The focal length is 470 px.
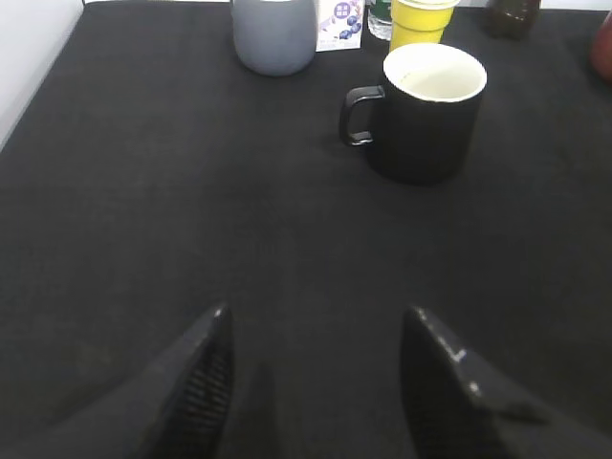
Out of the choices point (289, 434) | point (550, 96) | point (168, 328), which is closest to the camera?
point (289, 434)

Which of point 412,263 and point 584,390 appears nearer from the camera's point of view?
point 584,390

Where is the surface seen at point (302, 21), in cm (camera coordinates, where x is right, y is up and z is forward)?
(-0.4, 19.4, 47.7)

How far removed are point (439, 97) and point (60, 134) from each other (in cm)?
34.4

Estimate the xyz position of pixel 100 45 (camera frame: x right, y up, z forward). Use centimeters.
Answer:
(-23.4, 19.2, 54.2)

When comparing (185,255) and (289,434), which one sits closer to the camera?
(289,434)

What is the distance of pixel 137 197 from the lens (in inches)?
15.17

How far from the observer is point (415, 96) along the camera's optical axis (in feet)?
1.16

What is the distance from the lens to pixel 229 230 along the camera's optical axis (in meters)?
0.36

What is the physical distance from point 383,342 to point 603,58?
16.81 inches

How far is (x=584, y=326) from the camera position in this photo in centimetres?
31.7

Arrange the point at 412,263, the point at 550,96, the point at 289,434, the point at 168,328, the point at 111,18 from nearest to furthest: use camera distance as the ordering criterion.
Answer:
the point at 289,434 → the point at 168,328 → the point at 412,263 → the point at 550,96 → the point at 111,18

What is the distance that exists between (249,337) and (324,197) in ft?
0.45

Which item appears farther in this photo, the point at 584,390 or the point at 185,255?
the point at 185,255

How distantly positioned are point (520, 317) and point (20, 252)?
35.7 centimetres

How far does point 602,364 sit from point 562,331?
1.14 inches

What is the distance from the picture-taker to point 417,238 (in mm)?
363

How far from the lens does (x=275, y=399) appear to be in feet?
0.92

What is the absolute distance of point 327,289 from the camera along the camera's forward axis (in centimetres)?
33.1

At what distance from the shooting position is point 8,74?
1.596ft

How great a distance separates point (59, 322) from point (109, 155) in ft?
0.54

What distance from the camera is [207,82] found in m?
0.50

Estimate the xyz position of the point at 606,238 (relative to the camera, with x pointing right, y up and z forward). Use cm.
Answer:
(23.3, -1.9, 36.9)
